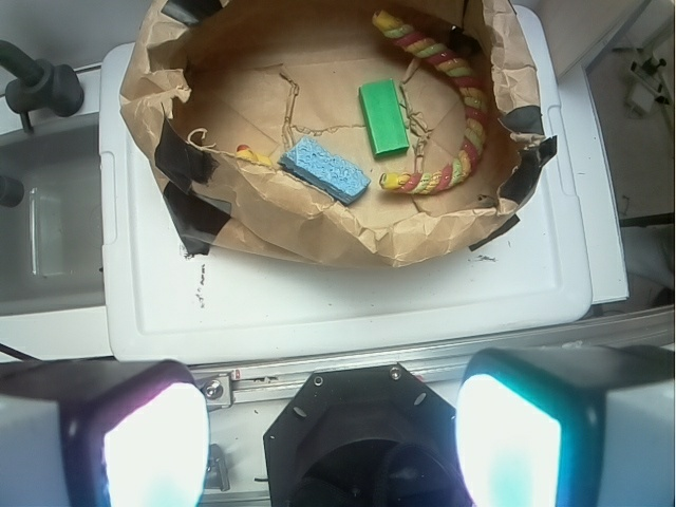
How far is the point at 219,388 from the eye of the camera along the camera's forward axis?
28.3cm

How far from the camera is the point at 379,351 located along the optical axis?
28.4cm

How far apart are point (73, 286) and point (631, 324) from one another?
20.42 inches

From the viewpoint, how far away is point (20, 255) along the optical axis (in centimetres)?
33.4

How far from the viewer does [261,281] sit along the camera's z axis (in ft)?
0.954

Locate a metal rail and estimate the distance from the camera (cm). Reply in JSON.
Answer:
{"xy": [285, 379], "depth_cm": 28.4}

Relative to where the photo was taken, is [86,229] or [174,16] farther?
[86,229]

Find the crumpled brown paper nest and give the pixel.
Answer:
(318,227)

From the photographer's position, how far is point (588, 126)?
0.296 meters

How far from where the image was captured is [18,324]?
307 mm

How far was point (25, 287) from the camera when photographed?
1.078ft

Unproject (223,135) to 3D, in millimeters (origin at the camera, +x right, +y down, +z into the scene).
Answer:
(-85, -107, 299)

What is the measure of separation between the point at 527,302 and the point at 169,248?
30.5 centimetres

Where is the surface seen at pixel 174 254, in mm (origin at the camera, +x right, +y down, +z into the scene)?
(-125, -4, 295)

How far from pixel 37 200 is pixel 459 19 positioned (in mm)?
427

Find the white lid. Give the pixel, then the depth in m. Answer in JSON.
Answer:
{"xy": [349, 301], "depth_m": 0.288}

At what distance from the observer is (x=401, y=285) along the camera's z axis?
288 mm

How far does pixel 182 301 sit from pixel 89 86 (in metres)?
0.238

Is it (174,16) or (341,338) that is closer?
(174,16)
